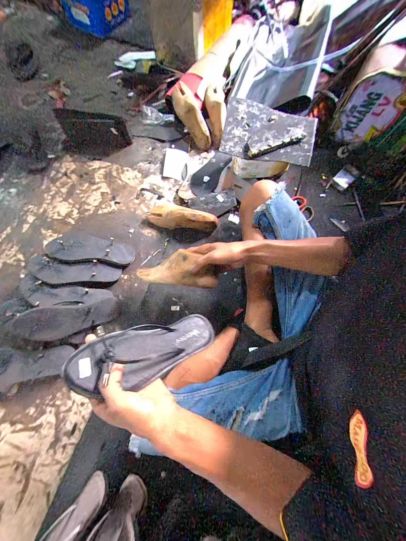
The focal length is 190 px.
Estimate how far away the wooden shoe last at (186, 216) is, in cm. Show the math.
Endpoints: (147, 211), (217, 226)
Actual span ≈ 22.1 cm
Span in the image = √((217 − 147)² + (226 − 211)²) = 72 px
Depth = focal length × actual span ÷ span in the image = 190 × 22.1 ÷ 72 = 58.3 cm
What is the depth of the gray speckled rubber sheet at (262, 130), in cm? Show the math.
Endpoints: (224, 126), (314, 143)
Actual span ≈ 27.2 cm
Span in the image = √((314 − 224)² + (143 − 126)²) = 92 px
Depth = focal length × actual span ÷ span in the image = 190 × 27.2 ÷ 92 = 56.2 cm
